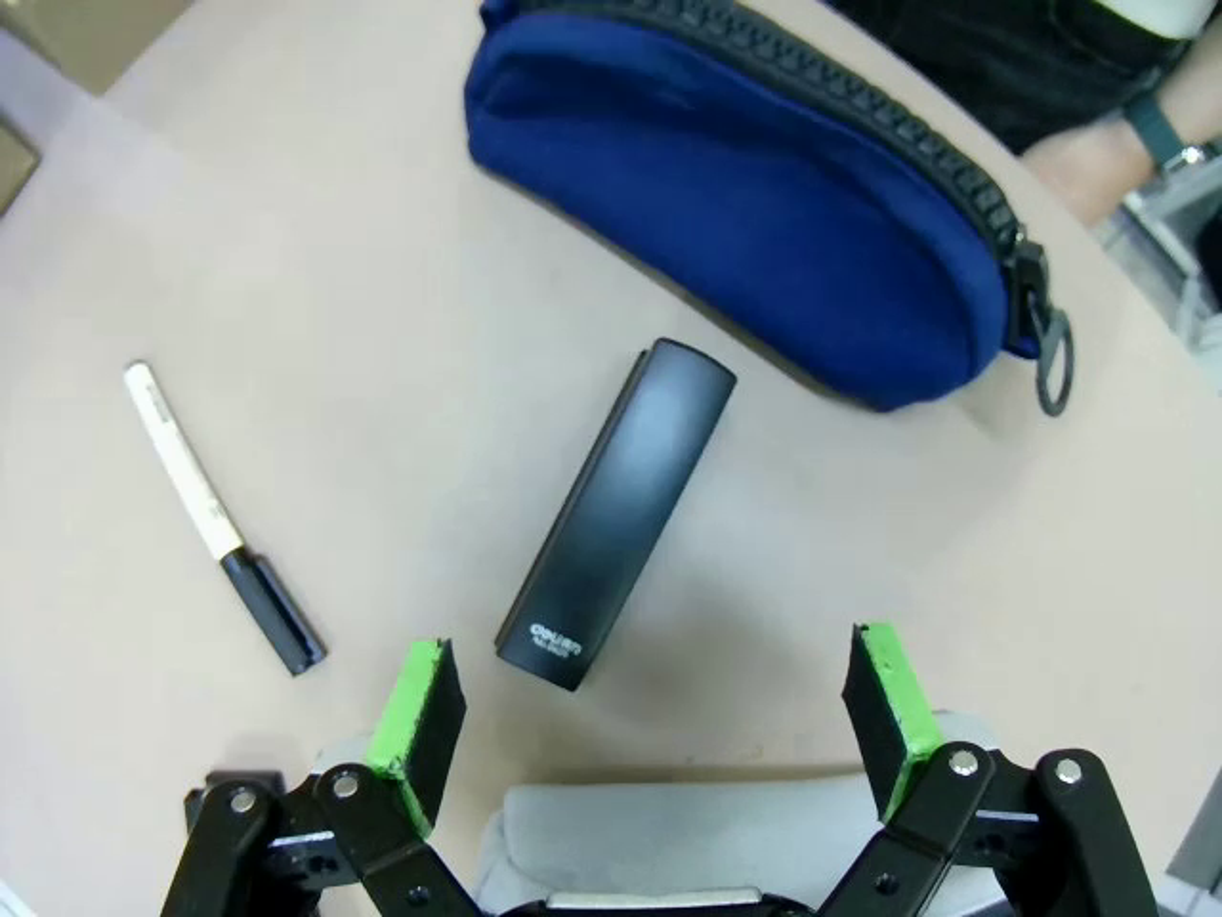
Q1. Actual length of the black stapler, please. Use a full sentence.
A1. The longest visible dimension of the black stapler is 11.1 centimetres.

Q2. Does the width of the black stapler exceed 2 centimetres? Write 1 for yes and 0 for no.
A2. 1

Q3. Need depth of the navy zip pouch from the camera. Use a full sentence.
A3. The navy zip pouch has a depth from the camera of 21.8 centimetres.

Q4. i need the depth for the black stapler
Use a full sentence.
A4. The distance from the camera to the black stapler comes out to 20.6 centimetres.

